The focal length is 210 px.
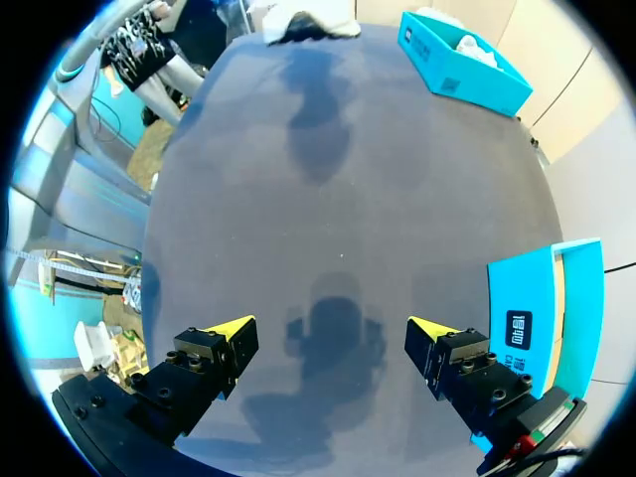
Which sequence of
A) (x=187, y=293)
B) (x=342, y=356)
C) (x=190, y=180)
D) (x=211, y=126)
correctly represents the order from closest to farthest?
(x=342, y=356) → (x=187, y=293) → (x=190, y=180) → (x=211, y=126)

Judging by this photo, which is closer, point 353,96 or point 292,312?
point 292,312

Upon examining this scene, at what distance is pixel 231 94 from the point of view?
1.242 ft

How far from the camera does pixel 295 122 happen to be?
344mm

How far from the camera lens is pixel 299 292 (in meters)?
0.279

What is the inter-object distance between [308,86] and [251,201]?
299 millimetres

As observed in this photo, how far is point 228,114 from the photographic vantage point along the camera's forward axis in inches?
14.19

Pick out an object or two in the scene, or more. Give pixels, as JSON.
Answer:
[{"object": "sneaker", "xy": [308, 24]}]

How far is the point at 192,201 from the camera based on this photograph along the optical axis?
314 millimetres

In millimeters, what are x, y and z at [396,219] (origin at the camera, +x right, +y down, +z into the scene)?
(94, -37, 298)

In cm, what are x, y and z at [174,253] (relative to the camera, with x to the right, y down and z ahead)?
(-28.0, 1.7, 29.4)

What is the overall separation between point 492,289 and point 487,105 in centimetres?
48.3

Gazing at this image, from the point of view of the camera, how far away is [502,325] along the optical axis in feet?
0.782

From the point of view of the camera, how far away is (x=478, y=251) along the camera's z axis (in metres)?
0.283

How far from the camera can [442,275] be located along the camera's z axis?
0.278 meters

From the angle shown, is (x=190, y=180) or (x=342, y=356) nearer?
(x=342, y=356)

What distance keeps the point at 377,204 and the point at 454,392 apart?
27.8 cm

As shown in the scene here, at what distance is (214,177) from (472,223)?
1.506 feet
